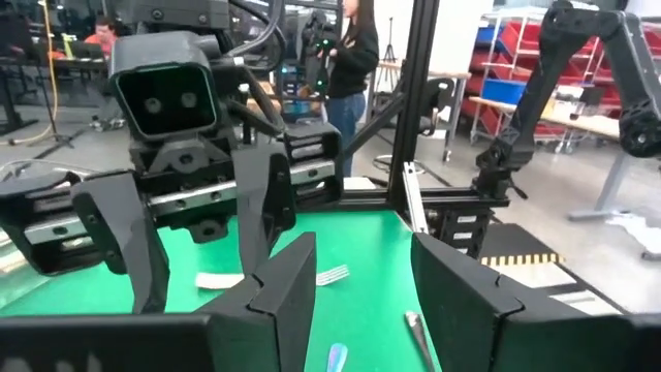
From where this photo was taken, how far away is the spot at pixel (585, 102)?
280.7 cm
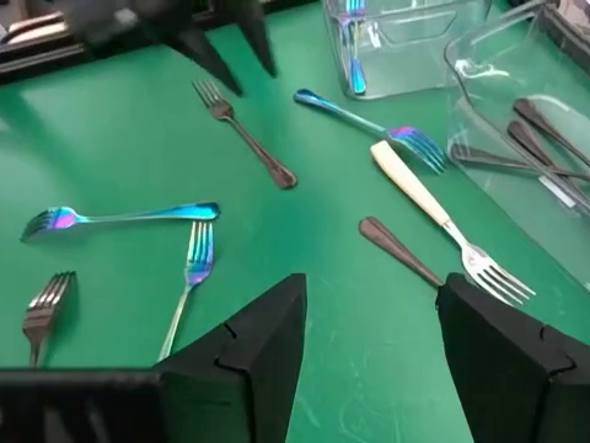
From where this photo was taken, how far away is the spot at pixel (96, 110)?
53.3 cm
